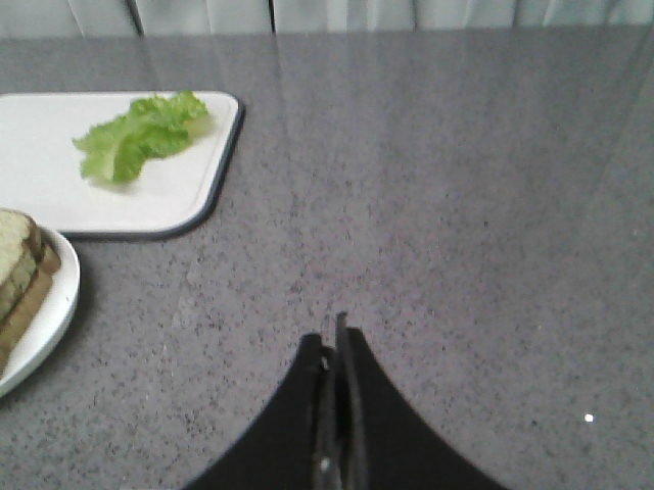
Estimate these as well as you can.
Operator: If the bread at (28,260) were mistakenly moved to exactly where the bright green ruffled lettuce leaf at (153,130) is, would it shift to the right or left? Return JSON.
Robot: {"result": "right"}
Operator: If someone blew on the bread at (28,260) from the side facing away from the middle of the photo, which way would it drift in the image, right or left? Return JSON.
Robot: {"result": "right"}
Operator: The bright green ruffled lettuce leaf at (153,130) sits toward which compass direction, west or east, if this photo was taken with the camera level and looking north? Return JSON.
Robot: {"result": "west"}
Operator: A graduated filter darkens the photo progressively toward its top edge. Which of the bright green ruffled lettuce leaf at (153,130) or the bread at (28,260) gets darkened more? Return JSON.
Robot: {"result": "the bright green ruffled lettuce leaf"}
